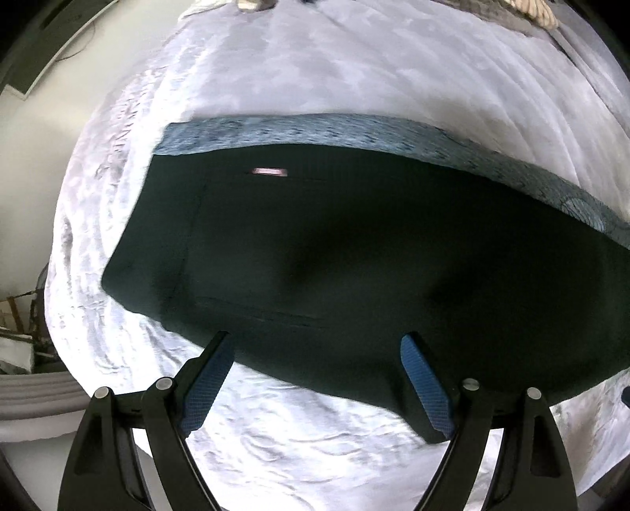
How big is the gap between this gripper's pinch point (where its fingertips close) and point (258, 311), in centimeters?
3.7

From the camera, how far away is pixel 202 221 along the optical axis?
15.6cm

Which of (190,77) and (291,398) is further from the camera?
(190,77)

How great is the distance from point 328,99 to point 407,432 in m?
0.28

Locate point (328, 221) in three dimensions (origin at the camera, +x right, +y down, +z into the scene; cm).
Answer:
(0.7, -2.6, 14.0)

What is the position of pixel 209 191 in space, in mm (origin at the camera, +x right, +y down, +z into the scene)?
(-79, -56, 161)

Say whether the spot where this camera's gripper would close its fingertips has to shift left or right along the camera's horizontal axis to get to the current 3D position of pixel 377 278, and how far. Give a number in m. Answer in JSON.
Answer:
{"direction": "right", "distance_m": 0.033}

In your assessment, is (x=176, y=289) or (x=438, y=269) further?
(x=176, y=289)

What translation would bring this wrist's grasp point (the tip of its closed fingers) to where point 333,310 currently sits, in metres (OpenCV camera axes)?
(0.010, -0.010, 0.003)

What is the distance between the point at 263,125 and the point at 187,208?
90mm

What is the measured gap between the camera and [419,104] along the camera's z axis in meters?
0.17

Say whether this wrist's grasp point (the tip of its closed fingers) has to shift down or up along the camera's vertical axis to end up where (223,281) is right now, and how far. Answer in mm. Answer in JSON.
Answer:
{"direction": "up", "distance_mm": 25}

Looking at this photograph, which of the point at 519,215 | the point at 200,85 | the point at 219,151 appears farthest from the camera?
the point at 200,85

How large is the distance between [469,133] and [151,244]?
0.917 ft

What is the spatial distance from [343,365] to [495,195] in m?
0.15

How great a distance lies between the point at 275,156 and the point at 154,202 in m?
0.11

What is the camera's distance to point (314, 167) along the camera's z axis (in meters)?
0.15

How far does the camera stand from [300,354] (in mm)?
135

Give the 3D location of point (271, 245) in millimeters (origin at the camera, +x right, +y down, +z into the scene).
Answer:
(-27, -13, 144)

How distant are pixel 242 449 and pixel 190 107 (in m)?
0.36

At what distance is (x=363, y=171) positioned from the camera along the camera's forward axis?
143mm

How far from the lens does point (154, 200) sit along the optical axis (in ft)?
0.56

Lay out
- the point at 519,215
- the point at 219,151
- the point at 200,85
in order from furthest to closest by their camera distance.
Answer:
the point at 200,85 → the point at 219,151 → the point at 519,215

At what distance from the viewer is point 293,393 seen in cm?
14.8

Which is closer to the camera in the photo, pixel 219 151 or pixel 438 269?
pixel 438 269

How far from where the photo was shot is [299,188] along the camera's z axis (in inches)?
5.81

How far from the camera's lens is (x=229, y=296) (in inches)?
5.74
